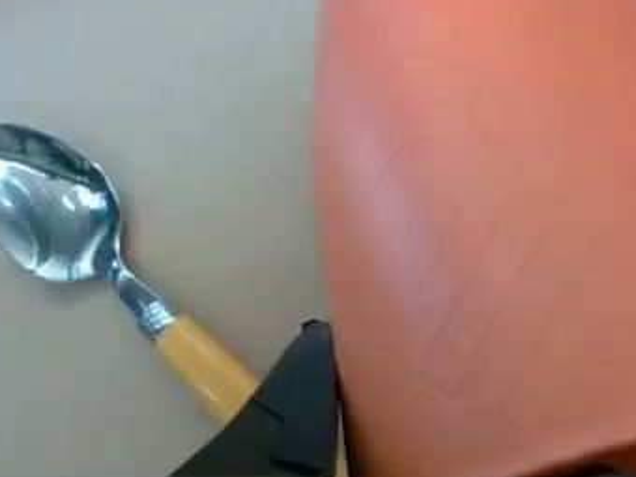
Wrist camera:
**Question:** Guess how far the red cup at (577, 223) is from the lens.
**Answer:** The depth is 7.1 cm.

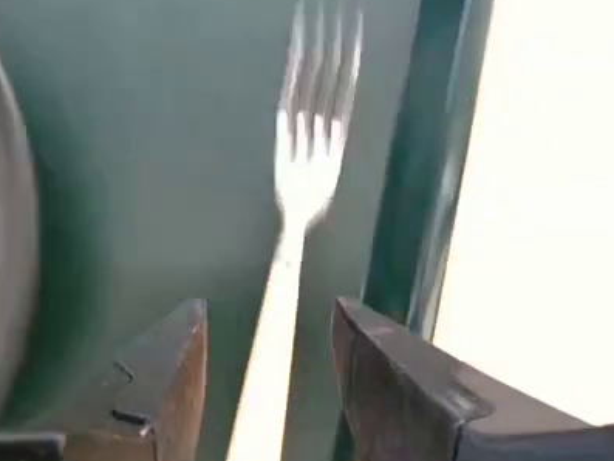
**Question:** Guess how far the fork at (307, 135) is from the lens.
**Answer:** The depth is 16.8 cm.

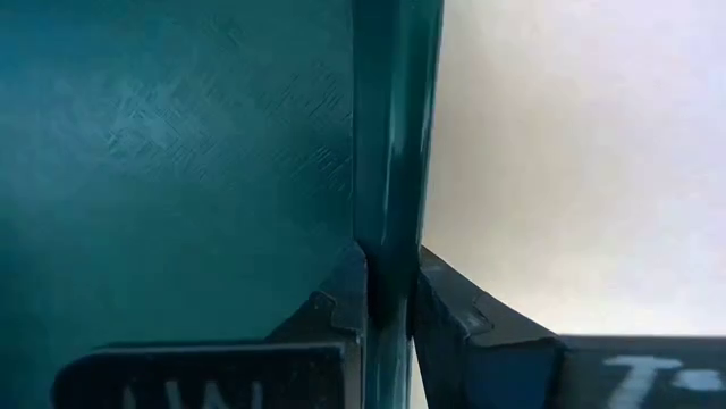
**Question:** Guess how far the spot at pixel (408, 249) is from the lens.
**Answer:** The depth is 8.9 cm.

